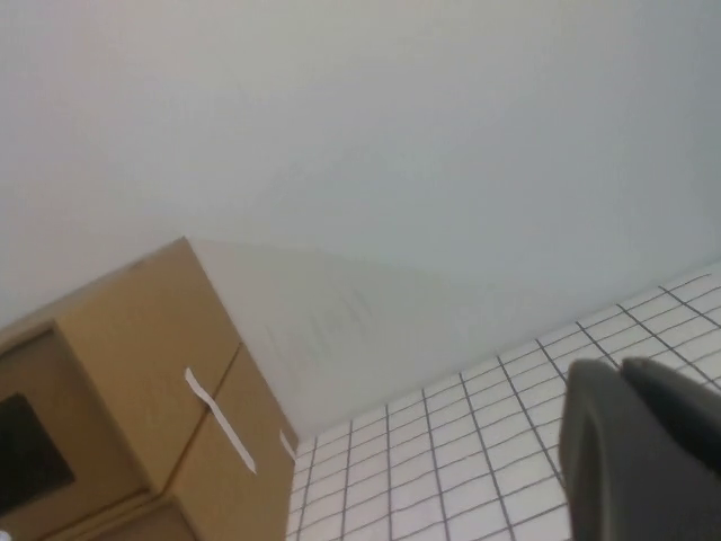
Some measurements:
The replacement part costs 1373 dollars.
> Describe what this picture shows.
A tilted view shows a brown box-like structure with a dark opening on the left, a white surface marked with a grid, a plain pale wall behind, and a blurry dark object at the lower right.
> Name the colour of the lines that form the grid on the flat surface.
The grid lines are dark, close to black.
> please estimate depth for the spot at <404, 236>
75.2cm
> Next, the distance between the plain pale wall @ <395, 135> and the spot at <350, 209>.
9.2cm
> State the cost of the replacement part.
1373 dollars
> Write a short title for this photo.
Tilted view of a box and grid
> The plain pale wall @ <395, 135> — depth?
71.6cm
